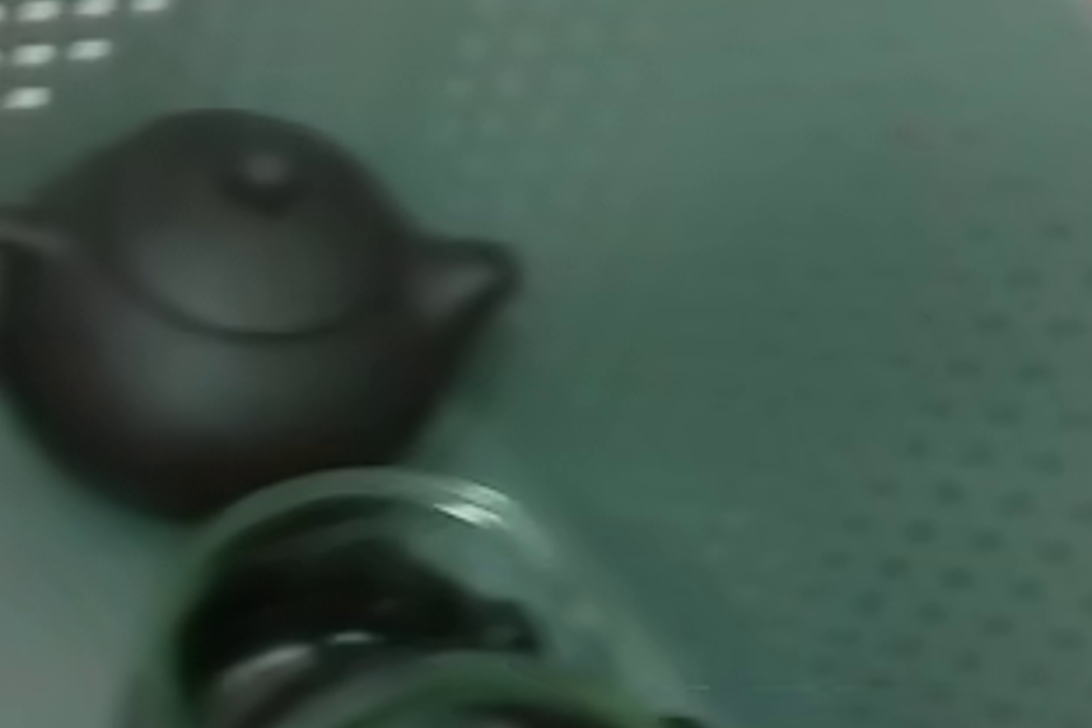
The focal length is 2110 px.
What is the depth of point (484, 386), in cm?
41.4
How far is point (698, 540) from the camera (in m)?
0.38
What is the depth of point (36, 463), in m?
0.38
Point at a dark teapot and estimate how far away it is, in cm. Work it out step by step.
Position in the image: (218, 320)
Endpoints: (70, 463), (262, 117)
Size in the image = sqrt((262 - 70)**2 + (463 - 117)**2) = 396 px
Actual size ~ 7.0 cm
Depth = focal length * actual size / size in the image = 2110 * 7.0 / 396 = 37.3 cm
